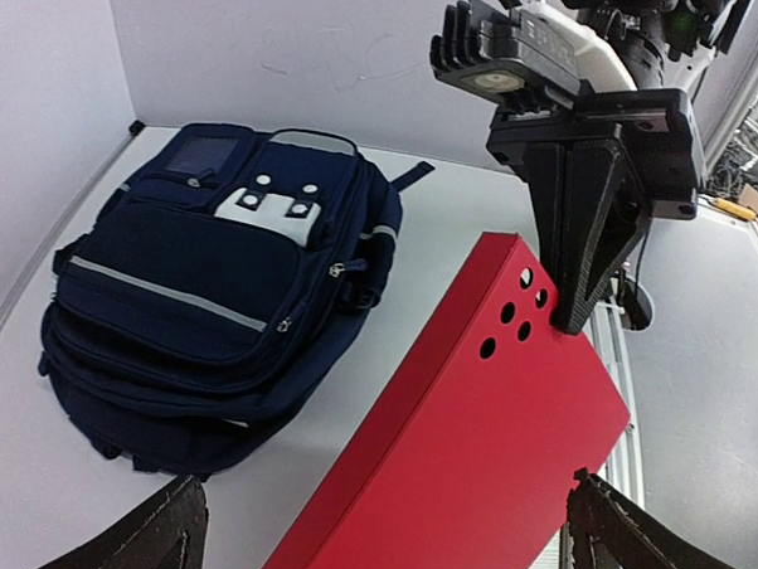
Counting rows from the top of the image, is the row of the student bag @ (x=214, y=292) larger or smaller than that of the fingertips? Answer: The row number is smaller for the student bag @ (x=214, y=292).
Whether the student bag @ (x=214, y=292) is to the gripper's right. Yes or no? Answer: No
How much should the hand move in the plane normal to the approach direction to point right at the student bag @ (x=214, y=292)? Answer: Go 157 mm left and 72 mm down.
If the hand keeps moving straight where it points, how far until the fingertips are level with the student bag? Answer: 254 mm in the pointing direction.
